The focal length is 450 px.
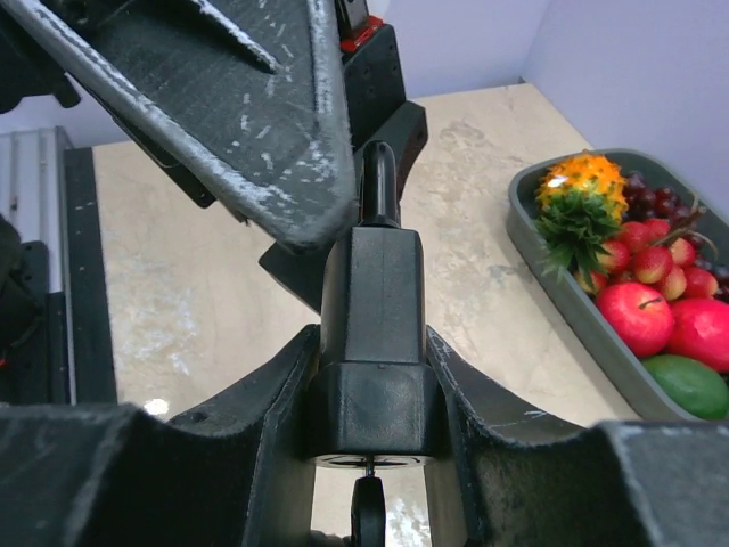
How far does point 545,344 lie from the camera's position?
0.488 meters

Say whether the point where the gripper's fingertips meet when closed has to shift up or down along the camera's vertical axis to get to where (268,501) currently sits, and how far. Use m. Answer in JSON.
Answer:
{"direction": "down", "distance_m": 0.017}

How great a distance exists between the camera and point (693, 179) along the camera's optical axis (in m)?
0.572

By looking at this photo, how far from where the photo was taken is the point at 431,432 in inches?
3.15

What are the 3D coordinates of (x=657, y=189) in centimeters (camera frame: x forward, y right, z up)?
(55.3, 35.5, 11.3)

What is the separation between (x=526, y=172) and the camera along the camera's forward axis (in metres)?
0.550

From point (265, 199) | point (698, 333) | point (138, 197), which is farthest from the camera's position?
point (138, 197)

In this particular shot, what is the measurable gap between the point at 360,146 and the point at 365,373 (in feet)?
0.449

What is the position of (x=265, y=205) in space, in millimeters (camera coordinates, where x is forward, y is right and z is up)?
(70, -17, 12)

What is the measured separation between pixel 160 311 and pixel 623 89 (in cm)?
67.0

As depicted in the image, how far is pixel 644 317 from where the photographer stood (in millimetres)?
438

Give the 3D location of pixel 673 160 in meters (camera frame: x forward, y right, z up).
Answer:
(0.588, 0.398, 0.160)

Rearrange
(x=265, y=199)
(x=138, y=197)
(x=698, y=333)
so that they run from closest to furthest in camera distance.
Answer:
(x=265, y=199)
(x=698, y=333)
(x=138, y=197)

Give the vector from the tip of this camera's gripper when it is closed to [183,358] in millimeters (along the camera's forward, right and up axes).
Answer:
(283, -182, -58)

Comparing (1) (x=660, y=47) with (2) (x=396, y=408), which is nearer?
(2) (x=396, y=408)

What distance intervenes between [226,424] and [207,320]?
16.42 inches

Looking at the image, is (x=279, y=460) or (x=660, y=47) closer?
(x=279, y=460)

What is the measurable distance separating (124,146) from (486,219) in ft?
1.592

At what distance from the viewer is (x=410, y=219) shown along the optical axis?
0.569m

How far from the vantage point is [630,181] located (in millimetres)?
550

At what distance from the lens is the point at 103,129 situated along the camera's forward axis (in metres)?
0.599

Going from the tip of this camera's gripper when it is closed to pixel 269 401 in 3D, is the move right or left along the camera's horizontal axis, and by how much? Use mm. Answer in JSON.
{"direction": "left", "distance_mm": 18}

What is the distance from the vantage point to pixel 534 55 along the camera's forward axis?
762 mm

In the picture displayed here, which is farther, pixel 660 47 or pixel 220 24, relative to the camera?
pixel 660 47

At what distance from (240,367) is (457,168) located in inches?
15.80

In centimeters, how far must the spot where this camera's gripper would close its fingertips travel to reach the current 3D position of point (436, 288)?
37.1

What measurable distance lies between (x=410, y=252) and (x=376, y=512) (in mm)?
51
